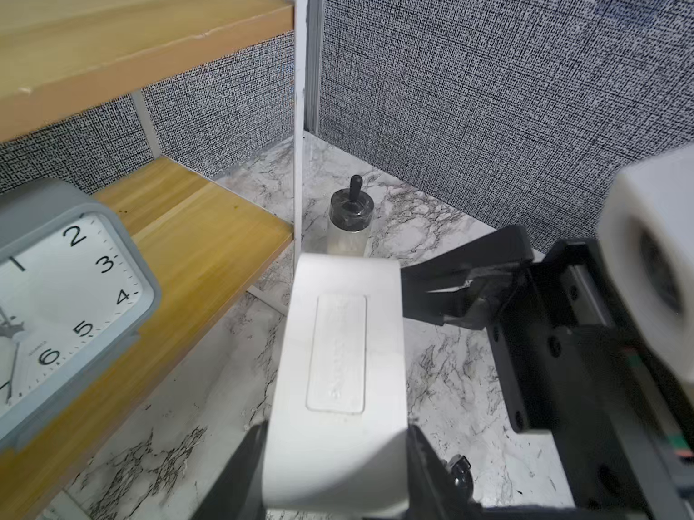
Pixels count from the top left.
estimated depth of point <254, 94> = 63 cm
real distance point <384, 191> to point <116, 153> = 47 cm
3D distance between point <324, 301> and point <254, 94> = 66 cm
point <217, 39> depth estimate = 14 cm
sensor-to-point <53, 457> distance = 17 cm
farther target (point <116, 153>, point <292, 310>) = point <116, 153>
